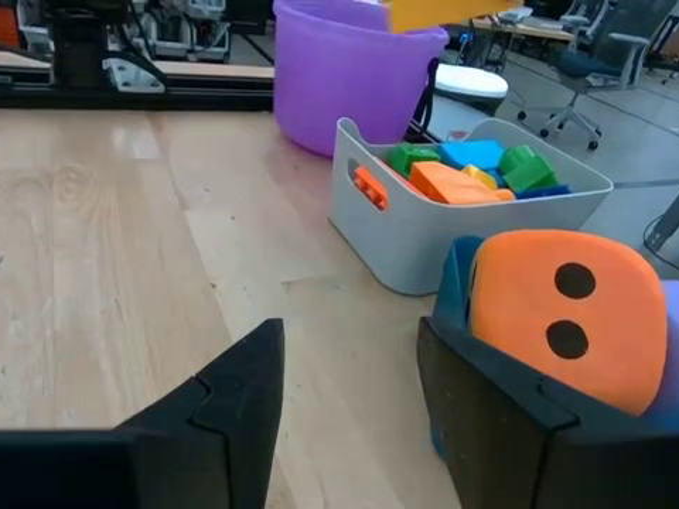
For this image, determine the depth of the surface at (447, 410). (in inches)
3.5 in.

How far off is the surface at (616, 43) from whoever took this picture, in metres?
3.322 m.

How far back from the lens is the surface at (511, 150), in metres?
0.381 m.

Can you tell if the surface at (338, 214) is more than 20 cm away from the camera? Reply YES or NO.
YES.

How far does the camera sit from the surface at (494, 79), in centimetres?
207.9 cm.

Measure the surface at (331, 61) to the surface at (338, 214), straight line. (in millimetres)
147 mm.

